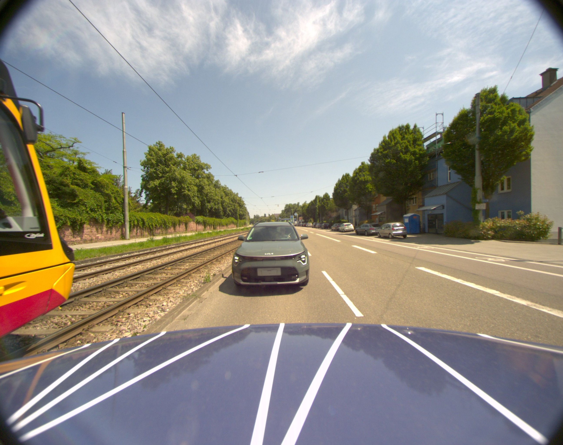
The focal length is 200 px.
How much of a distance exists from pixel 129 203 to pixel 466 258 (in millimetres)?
25011

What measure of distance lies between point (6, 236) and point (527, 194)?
24420mm

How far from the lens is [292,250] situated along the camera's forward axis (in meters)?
4.73

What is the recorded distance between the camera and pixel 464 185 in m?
18.6

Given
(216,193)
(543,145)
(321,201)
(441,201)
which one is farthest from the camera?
(321,201)

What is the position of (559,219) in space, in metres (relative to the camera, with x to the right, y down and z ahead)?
(20.12, -0.37, 14.34)

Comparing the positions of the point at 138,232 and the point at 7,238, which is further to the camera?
the point at 138,232

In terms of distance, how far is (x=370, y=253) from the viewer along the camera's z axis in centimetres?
999

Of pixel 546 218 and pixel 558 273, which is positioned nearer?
pixel 558 273

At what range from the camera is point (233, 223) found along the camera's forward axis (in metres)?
65.7

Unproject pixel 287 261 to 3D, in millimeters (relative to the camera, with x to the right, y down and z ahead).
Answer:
(96, 763, 4151)

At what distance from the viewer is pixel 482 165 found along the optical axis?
47.6 ft

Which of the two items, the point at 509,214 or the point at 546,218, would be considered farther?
the point at 509,214

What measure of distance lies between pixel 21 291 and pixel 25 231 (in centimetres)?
66

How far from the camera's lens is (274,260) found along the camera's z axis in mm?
4199

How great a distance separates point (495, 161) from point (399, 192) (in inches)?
409

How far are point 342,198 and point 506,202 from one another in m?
29.9

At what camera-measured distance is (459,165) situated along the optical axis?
663 inches

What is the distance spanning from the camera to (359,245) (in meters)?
13.1

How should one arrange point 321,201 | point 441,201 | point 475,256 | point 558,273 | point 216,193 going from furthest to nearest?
1. point 321,201
2. point 216,193
3. point 441,201
4. point 475,256
5. point 558,273

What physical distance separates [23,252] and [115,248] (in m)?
11.5

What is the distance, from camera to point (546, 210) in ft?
47.1

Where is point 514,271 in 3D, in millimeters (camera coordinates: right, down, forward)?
(7446, 1499, 6362)
